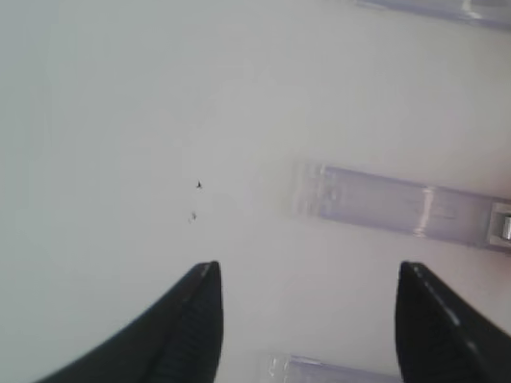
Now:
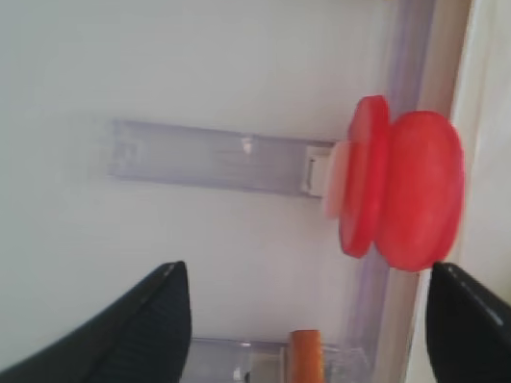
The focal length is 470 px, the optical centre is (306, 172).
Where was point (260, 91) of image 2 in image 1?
[453, 151]
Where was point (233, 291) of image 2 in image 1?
hidden
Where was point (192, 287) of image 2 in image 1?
[377, 324]
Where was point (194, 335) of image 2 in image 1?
[374, 370]
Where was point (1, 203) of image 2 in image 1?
[221, 233]
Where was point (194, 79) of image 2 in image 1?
[397, 137]
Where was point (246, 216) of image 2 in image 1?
[431, 262]
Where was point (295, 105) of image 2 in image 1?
[484, 165]
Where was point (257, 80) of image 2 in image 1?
[452, 141]
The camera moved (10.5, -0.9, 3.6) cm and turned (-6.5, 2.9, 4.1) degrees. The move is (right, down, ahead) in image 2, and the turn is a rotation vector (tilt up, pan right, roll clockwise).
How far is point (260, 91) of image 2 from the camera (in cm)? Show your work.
Match in image 1: (453, 151)
Lens distortion: small
Without the rotation = (453, 151) rotated by (6.5, -2.9, -4.1) degrees = (425, 88)
Shift in x = 425 - 260 = 165 px
Pixels from centre = 425 - 306 = 119 px
Depth = (focal length · move right - pixels from centre · move ahead) / shift = (470 · 10.5 - 119 · 3.6) / 165 = (4935 - 428.4) / 165 = 4506.6 / 165 = 27.3 cm
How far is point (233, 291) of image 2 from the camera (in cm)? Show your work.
Match in image 1: hidden, so can't triangulate
Depth by eye ≈ 28.7 cm
